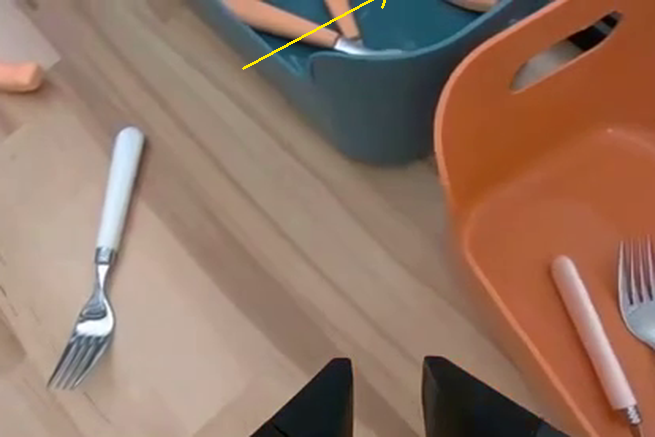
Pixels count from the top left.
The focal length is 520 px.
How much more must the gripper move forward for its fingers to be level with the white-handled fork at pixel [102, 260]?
20.0 cm.

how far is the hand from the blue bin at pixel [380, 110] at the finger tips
17.0 cm.

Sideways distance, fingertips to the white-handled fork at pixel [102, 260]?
15.7 cm left.

